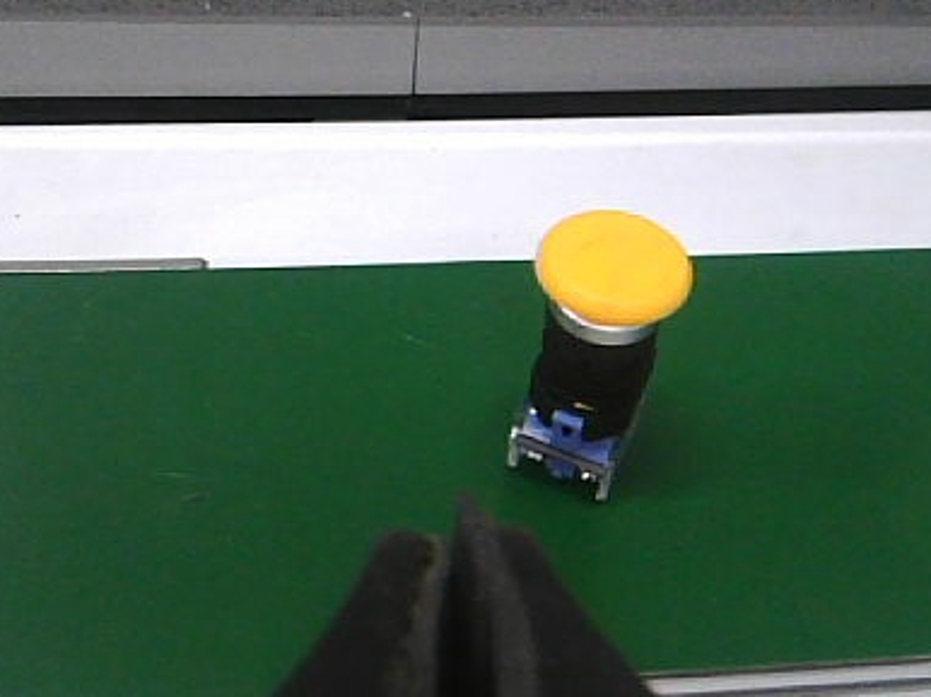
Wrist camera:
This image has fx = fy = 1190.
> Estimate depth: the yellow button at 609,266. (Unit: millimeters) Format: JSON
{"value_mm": 285}
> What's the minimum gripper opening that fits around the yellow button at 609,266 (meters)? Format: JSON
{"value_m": 0.037}
